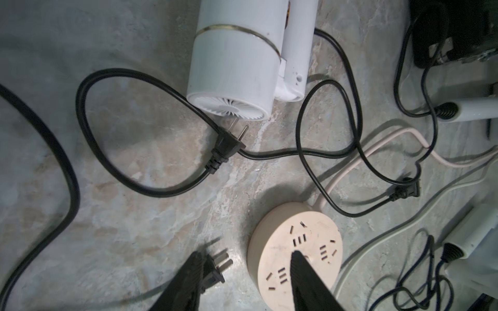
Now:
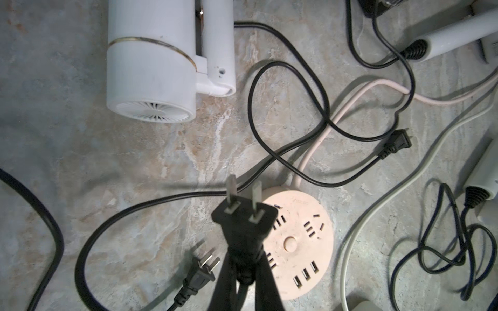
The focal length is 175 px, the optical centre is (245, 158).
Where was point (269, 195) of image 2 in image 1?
[298, 212]
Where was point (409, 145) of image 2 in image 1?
[417, 195]
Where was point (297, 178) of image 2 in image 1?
[323, 200]
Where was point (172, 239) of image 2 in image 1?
[188, 230]
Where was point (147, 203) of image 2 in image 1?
[174, 187]
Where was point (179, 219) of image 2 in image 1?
[201, 211]
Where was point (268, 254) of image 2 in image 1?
[281, 269]
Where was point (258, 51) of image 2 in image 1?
[318, 63]
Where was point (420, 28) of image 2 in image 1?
[451, 91]
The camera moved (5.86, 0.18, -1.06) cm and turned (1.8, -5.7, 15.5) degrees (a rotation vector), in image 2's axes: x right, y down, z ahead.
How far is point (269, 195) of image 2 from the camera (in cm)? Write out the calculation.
In image 1: (298, 212)
Lens distortion: small
Corrected for the turn = (298, 212) rotated by (-1.8, 5.7, -15.5) degrees = (332, 201)
Parallax in x = 332 − 269 = 63 px
Pixels from centre = 332 − 245 = 87 px
Depth = (focal length × move right − pixels from centre × move ahead) ÷ parallax = (175 × 5.86 − 87 × (-1.06)) ÷ 63 = (1025.5 − (-92.22)) ÷ 63 = 1117.72 ÷ 63 = 17.7 cm
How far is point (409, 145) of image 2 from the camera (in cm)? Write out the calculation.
In image 1: (417, 195)
Lens distortion: small
Corrected for the turn = (417, 195) rotated by (-1.8, 5.7, -15.5) degrees = (461, 150)
Parallax in x = 461 − 409 = 52 px
Pixels from centre = 461 − 245 = 216 px
Depth = (focal length × move right − pixels from centre × move ahead) ÷ parallax = (175 × 5.86 − 216 × (-1.06)) ÷ 52 = (1025.5 − (-228.96)) ÷ 52 = 1254.46 ÷ 52 = 24.1 cm
